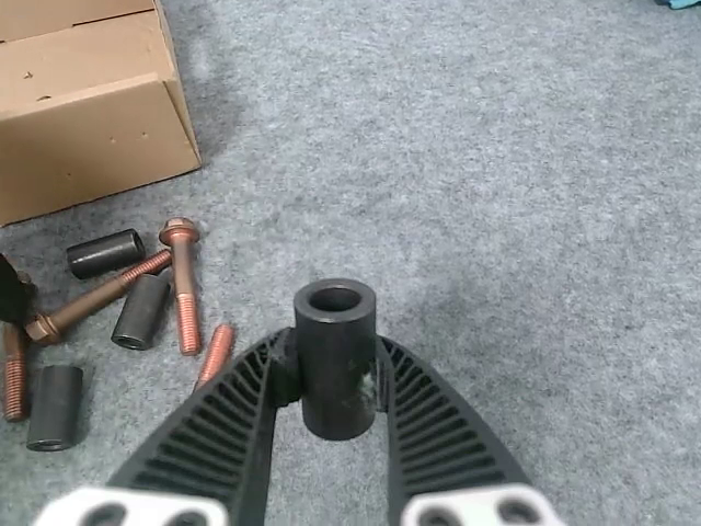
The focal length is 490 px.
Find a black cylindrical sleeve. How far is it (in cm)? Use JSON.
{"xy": [334, 363], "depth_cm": 11.5}
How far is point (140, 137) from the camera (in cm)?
27.0
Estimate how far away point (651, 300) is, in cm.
25.7
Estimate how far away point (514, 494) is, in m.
0.075
